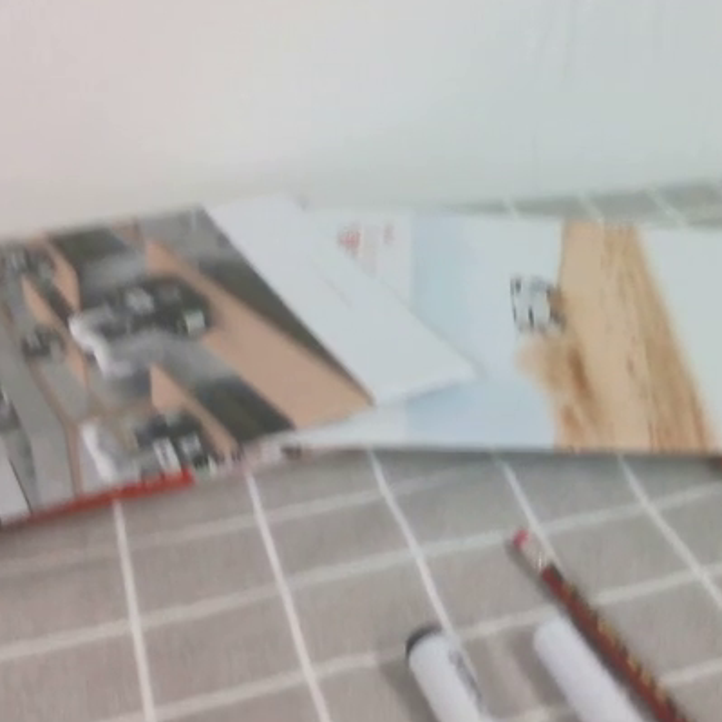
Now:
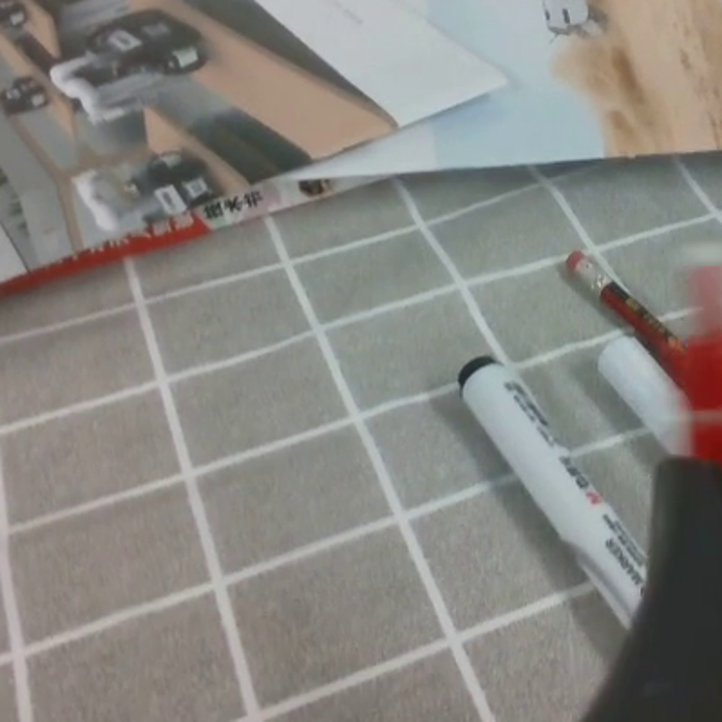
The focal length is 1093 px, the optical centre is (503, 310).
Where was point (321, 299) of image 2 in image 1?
[288, 556]
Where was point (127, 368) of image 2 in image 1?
[105, 608]
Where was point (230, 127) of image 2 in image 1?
[228, 391]
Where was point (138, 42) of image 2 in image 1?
[152, 303]
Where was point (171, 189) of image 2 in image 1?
[167, 443]
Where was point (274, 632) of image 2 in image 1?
out of view
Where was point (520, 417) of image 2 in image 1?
[459, 689]
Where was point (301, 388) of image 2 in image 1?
[262, 640]
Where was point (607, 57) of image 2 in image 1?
[563, 355]
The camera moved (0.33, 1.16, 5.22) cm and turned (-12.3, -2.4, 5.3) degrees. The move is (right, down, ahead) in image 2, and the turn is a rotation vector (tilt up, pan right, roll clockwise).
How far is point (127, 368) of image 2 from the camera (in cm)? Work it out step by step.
Match in image 1: (105, 608)
Lens distortion: small
Corrected for the turn = (105, 608) rotated by (12.3, 2.4, -5.3) degrees = (187, 396)
Shift in x = 187 − 127 = 60 px
Pixels from centre = 187 − 503 = -316 px
Depth = (focal length × move right − pixels from centre × move ahead) / shift = (1093 × 0.33 − (-316) × 5.22) / 60 = (360.69 − (-1649.52)) / 60 = 2010.21 / 60 = 33.5 cm
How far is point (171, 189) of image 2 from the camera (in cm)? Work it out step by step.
Match in image 1: (167, 443)
Lens distortion: small
Corrected for the turn = (167, 443) rotated by (12.3, 2.4, -5.3) degrees = (221, 235)
Shift in x = 221 − 171 = 50 px
Pixels from centre = 221 − 503 = -282 px
Depth = (focal length × move right − pixels from centre × move ahead) / shift = (1093 × 0.33 − (-282) × 5.22) / 50 = (360.69 − (-1472.04)) / 50 = 1832.73 / 50 = 36.7 cm
